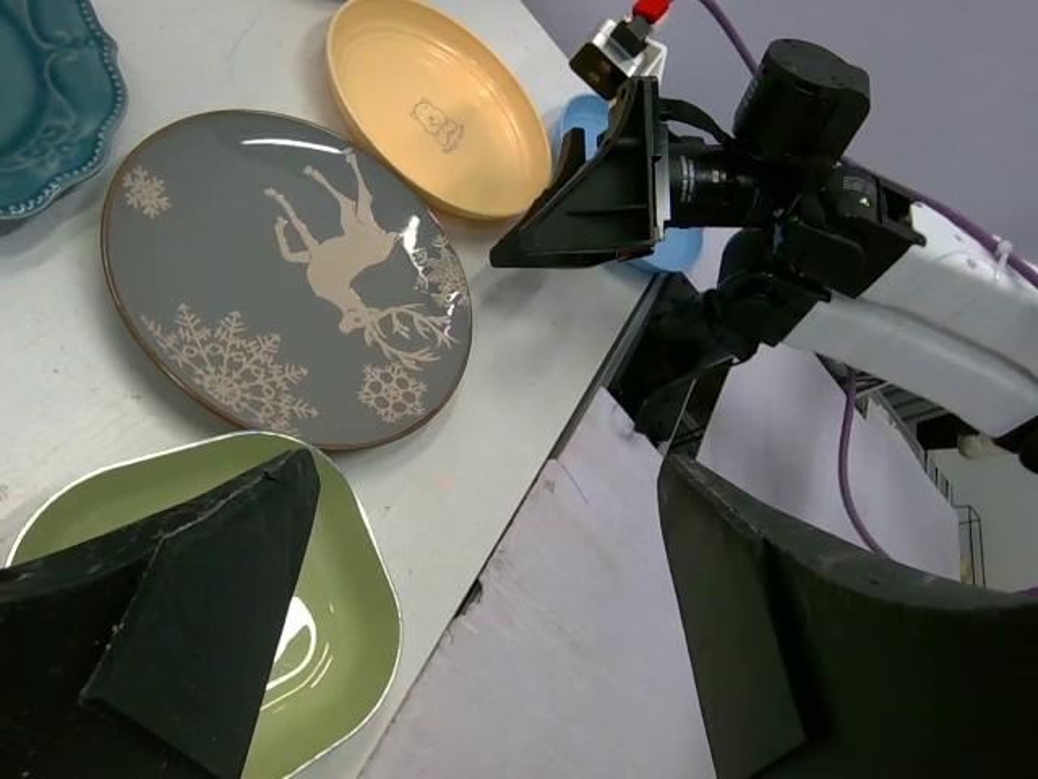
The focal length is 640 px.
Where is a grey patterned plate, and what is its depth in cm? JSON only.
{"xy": [279, 271], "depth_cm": 36.9}
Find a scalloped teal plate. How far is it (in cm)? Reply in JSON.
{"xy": [62, 93], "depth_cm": 32.0}
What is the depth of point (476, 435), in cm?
42.4
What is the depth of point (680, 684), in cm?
45.8
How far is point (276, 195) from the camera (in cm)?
38.2
